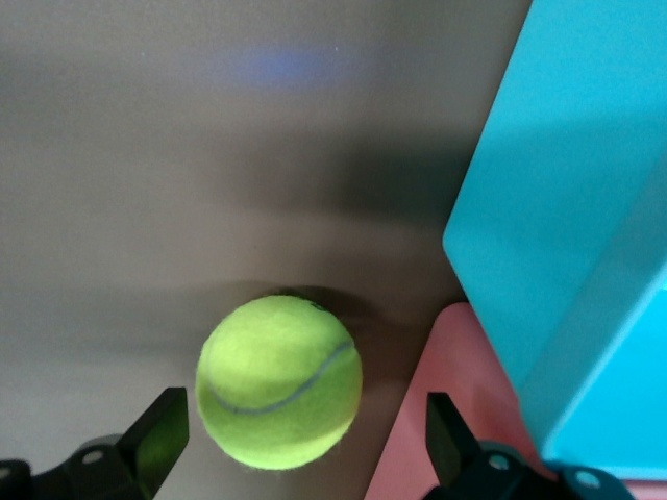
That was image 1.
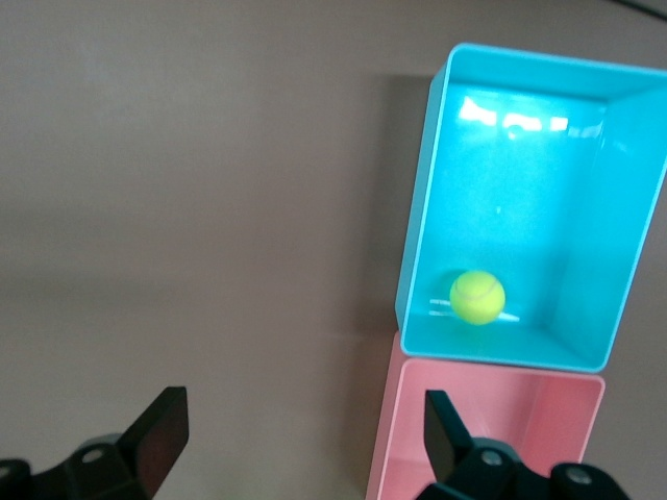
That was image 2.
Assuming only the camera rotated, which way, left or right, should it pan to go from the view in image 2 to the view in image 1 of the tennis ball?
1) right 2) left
1)
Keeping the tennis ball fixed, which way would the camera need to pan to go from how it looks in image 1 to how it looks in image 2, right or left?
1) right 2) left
2)
